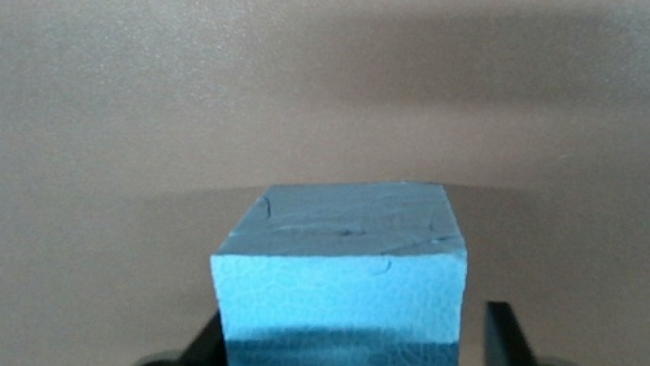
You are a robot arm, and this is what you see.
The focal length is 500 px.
Alignment to the blue block at (339, 279), two components please: lateral and vertical. (in centimeters)
Answer: 0.3 left, 3.9 up
depth of the blue block at (339, 279)
(in centimeters) Leave out the unit.
Answer: 10.9
